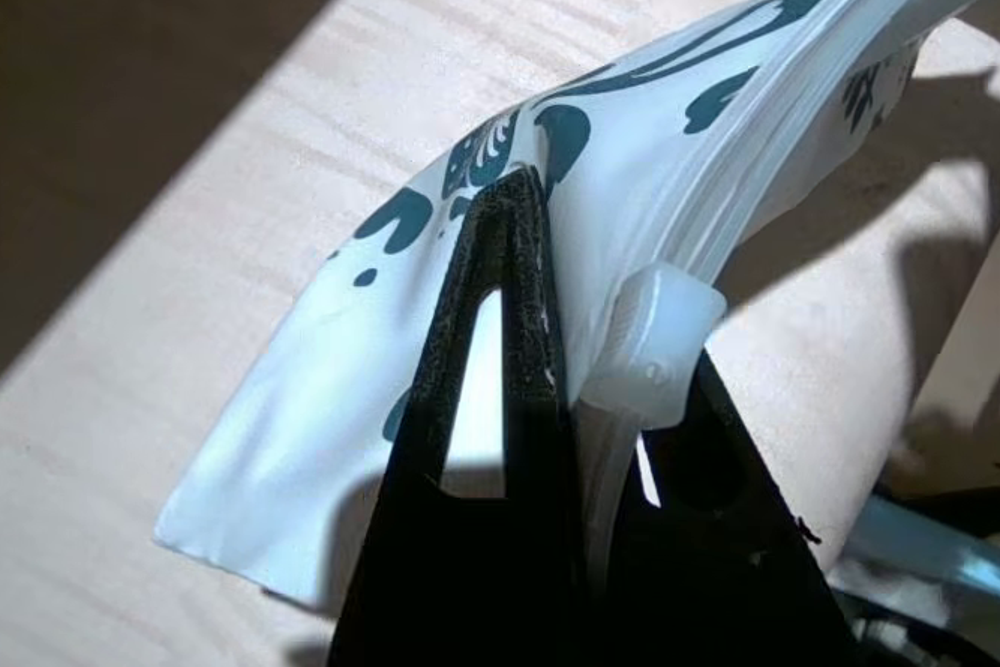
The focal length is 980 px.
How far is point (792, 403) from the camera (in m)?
0.259
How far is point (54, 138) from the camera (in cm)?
28.5
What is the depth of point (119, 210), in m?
0.276
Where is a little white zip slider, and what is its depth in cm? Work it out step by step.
Pixel: (648, 354)
Endpoints: (621, 422), (683, 273)
Size in pixels = sqrt((683 - 621)^2 + (422 - 273)^2) = 161 px
Real size: about 1.4 cm
Depth = focal length * real size / size in pixels = 980 * 1.4 / 161 = 8.5 cm
